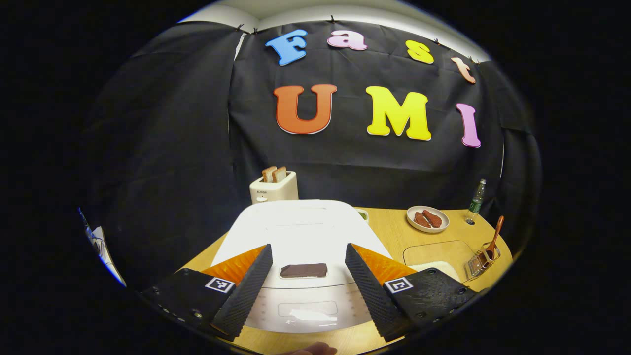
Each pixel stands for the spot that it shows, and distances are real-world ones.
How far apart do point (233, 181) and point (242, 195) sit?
11.5 cm

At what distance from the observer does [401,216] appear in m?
0.57

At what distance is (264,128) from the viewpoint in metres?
0.70

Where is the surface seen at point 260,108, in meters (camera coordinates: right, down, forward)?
(-0.272, -0.405, 0.673)

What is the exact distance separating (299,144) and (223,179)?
0.44 meters

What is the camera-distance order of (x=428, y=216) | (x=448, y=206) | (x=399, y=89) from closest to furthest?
(x=428, y=216) < (x=399, y=89) < (x=448, y=206)

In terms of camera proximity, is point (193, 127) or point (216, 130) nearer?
point (193, 127)

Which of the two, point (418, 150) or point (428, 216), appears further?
point (418, 150)

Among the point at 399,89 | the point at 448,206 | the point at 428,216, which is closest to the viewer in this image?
the point at 428,216

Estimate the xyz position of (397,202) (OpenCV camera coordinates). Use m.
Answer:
(0.424, 0.129, 0.729)

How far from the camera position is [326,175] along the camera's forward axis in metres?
0.75

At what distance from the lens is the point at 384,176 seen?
0.70m

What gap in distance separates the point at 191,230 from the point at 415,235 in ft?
3.21

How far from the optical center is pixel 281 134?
2.334 ft

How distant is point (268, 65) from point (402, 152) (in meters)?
0.87

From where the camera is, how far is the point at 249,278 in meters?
0.08

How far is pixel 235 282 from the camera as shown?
0.07 m

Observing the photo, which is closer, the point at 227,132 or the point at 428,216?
the point at 428,216

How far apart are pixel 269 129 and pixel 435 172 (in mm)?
881

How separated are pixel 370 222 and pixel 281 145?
1.816 ft

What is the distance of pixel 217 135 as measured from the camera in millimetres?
635

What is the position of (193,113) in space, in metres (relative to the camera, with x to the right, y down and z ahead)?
(-0.560, -0.349, 0.494)

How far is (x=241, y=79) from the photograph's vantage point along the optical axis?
0.61m
